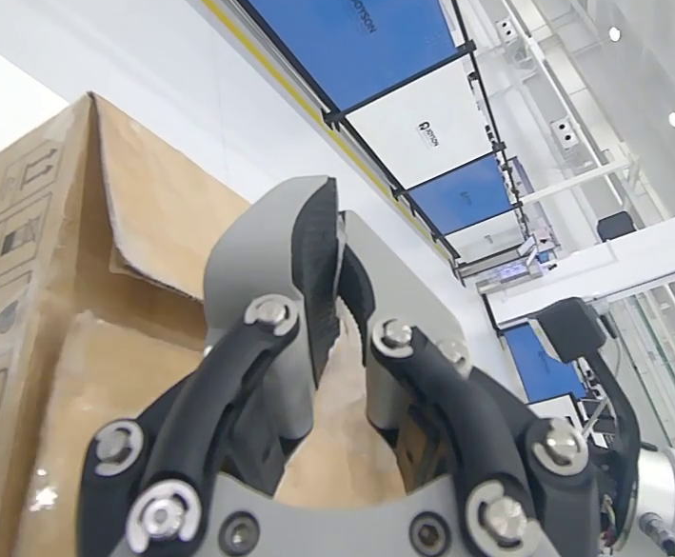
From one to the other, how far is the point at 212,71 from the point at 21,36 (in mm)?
986

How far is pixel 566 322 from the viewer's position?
28.8 centimetres

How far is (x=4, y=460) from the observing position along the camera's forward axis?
0.144m

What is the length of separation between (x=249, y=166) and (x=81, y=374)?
6.508 feet

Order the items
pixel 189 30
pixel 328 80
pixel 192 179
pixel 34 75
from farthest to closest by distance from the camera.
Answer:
pixel 328 80
pixel 189 30
pixel 34 75
pixel 192 179

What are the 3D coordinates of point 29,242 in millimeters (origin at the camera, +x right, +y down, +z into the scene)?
(-127, -14, 184)

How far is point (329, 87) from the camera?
10.073 feet

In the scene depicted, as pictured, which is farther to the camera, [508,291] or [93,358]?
[508,291]

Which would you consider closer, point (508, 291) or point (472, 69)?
point (472, 69)

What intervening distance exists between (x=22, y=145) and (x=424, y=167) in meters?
4.274

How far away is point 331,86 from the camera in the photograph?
3.073m

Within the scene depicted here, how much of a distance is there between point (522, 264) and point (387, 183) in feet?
11.178

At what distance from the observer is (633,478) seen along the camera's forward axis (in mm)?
282

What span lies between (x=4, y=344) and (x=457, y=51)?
3.372 metres

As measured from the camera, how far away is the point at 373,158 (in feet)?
13.033

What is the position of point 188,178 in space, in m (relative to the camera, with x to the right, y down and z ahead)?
(-0.086, -0.057, 0.256)

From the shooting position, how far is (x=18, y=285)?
0.575 feet

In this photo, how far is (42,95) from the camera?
1.240 ft

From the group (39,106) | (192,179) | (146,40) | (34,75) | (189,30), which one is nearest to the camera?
(192,179)

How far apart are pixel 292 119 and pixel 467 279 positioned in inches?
194.04

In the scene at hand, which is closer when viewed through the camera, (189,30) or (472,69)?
(189,30)

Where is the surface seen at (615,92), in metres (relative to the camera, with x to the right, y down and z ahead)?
(4.491, -2.967, 6.902)

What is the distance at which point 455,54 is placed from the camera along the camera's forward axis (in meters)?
2.991
